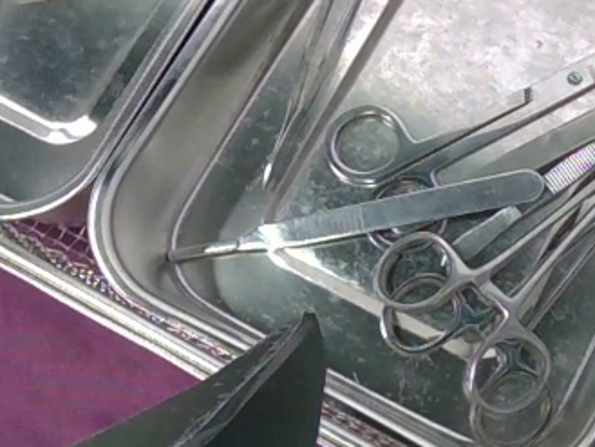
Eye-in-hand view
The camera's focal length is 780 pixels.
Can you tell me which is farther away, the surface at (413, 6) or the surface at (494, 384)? The surface at (413, 6), I'd say.
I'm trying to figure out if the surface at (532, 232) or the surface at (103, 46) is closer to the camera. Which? Closer: the surface at (532, 232)
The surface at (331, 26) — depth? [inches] I'd say 11.3 inches.
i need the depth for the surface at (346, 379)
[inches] Estimated at 9.9 inches.
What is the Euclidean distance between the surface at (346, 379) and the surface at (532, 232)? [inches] That's roughly 3.0 inches.
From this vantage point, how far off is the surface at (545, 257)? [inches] It's roughly 9.9 inches from the lens.
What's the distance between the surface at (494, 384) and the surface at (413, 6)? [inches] That's roughly 5.5 inches.
